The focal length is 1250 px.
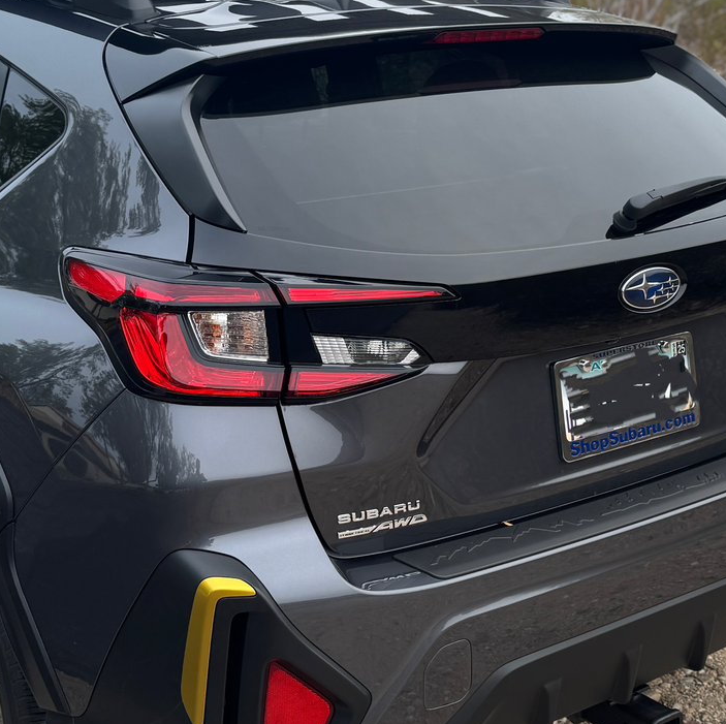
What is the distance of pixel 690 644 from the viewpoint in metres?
2.31

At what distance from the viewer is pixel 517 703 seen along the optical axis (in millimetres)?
2083

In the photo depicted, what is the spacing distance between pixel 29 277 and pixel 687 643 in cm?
133

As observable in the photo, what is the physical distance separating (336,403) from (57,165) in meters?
0.70

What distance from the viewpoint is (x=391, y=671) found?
194 centimetres

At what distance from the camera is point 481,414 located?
6.61ft

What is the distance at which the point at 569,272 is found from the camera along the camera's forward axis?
204 cm

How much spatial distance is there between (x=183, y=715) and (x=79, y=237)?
2.56 feet

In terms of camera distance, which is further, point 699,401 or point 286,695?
point 699,401

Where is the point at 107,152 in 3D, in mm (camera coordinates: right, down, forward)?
(-430, -354, 2060)

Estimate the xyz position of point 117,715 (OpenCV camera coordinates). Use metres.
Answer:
(-0.39, 0.56, 2.00)

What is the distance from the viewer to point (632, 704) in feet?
8.59

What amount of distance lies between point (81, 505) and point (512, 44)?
118cm

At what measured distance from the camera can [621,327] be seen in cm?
212

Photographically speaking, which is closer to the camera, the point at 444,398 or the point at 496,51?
the point at 444,398

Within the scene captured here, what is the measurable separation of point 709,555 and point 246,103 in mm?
1127

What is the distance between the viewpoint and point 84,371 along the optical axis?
196 centimetres

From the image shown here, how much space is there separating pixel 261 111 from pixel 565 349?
64 cm

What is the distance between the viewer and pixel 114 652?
6.45 ft

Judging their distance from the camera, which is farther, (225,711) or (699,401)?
(699,401)

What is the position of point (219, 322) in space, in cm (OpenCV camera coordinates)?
(-22, -6, 185)
